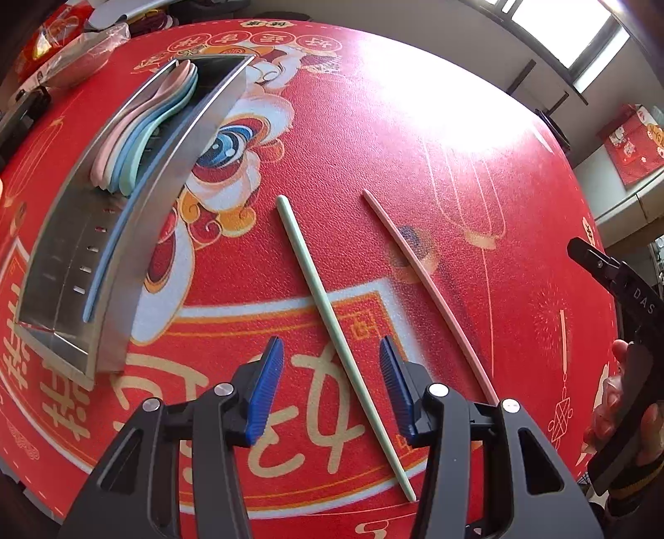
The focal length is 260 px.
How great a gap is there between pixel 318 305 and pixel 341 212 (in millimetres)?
67

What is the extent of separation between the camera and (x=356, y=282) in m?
0.157

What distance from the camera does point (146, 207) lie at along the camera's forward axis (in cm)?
10.9

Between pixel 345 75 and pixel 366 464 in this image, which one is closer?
pixel 366 464

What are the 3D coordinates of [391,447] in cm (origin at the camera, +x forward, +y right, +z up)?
(12.5, 3.7, -10.2)

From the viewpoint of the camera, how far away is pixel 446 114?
0.253m

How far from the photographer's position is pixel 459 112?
0.872ft

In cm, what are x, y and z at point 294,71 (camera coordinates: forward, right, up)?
(22.4, -4.1, 23.7)

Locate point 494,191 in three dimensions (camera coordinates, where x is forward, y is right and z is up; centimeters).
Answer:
(22.1, 17.5, 9.0)

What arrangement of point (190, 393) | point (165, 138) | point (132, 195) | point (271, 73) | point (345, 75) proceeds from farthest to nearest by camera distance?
1. point (345, 75)
2. point (271, 73)
3. point (165, 138)
4. point (132, 195)
5. point (190, 393)

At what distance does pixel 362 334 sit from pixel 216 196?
0.132m

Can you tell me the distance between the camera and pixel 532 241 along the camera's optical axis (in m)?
0.214

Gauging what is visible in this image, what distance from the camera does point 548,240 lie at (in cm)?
22.4

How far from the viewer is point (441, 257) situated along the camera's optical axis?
0.581 feet

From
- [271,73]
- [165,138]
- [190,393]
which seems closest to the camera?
[190,393]

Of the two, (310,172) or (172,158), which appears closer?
(172,158)

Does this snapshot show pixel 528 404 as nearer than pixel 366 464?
No

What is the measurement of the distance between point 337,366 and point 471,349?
0.311 ft

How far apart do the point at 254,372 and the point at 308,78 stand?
290 millimetres

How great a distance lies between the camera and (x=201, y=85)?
188 millimetres

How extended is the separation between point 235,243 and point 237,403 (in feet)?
0.347

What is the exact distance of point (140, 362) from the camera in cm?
11.5

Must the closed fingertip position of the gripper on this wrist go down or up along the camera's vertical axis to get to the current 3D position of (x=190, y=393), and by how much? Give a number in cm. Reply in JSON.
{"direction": "down", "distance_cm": 3.1}

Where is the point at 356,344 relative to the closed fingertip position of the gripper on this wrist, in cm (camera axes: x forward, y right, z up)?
(1.5, 1.6, -0.5)

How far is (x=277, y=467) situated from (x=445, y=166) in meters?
0.275

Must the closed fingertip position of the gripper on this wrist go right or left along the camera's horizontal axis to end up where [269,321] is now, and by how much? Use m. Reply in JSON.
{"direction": "left", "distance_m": 0.033}

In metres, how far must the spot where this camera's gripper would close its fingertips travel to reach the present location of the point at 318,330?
0.015
